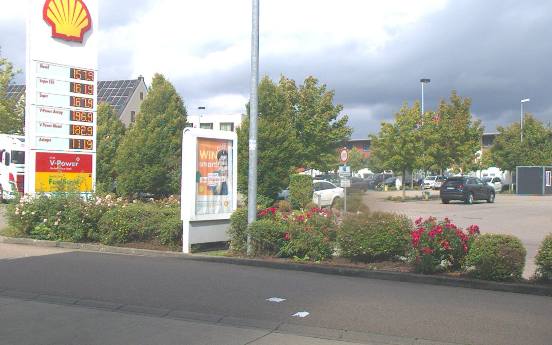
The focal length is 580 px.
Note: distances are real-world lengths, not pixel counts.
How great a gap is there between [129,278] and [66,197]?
6.16m

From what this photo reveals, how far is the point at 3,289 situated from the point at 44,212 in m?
6.41

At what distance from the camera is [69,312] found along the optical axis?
286 inches

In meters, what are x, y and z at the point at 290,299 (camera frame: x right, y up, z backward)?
(0.20, -1.62, -7.79)

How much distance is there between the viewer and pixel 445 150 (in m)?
41.0

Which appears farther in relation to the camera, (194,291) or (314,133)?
(314,133)

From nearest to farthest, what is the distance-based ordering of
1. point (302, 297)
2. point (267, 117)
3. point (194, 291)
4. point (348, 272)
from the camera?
point (302, 297), point (194, 291), point (348, 272), point (267, 117)

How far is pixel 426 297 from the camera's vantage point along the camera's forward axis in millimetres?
7809

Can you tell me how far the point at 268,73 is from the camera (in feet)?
90.2

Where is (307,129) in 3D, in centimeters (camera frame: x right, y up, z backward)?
(159, 208, -2933)

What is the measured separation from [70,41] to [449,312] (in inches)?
569

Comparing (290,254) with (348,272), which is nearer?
(348,272)

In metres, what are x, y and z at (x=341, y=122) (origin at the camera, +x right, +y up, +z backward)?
(3.63, 2.67, -32.46)

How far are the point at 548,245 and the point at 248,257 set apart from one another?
18.4 feet

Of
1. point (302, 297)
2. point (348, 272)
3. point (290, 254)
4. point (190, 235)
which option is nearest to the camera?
point (302, 297)

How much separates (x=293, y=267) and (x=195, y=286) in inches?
88.3

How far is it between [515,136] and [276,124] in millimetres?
32179

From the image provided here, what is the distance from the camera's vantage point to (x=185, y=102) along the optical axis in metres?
34.2

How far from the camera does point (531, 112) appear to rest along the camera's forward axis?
5437 centimetres

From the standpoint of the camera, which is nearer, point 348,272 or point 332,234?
point 348,272

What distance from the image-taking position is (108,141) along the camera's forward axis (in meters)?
37.8

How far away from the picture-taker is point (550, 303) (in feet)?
24.4

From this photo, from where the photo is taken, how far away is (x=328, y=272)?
32.8 ft
